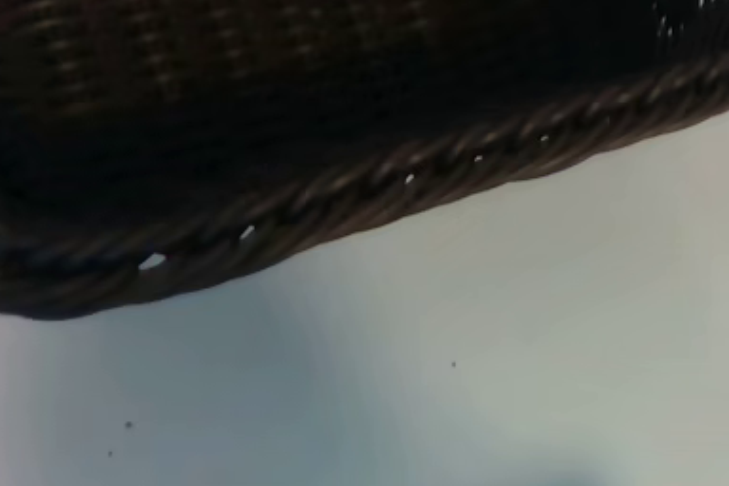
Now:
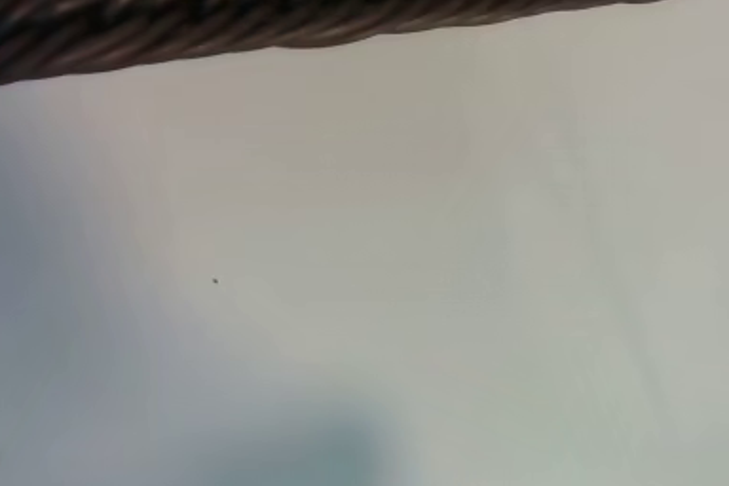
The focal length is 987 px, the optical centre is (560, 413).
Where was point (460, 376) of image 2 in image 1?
[665, 422]
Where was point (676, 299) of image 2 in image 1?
out of view
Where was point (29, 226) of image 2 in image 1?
[305, 342]
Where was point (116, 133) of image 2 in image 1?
[364, 253]
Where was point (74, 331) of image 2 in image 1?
[346, 424]
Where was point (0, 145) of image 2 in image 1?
[278, 278]
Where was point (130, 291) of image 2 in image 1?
[385, 384]
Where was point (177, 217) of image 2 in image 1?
[417, 316]
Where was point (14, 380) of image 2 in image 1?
[304, 471]
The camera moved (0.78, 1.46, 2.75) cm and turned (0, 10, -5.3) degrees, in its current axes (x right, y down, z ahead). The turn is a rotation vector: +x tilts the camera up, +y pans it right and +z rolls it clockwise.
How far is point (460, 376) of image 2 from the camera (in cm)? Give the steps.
Same point in image 1: (665, 422)
Lens distortion: small
Without the rotation = (665, 422) rotated by (0, -10, 5.3) degrees = (491, 424)
Shift in y = 424 - 376 = 48 px
Pixels from centre = 424 - 413 = 11 px
Depth = (focal length × move down - pixels from centre × move ahead) / shift = (987 × 1.46 - 11 × 2.75) / 48 = (1441.02 - 30.25) / 48 = 1410.77 / 48 = 29.4 cm
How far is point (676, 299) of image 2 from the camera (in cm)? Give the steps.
Same point in image 1: out of view, so can't triangulate
Depth ≈ 34.9 cm
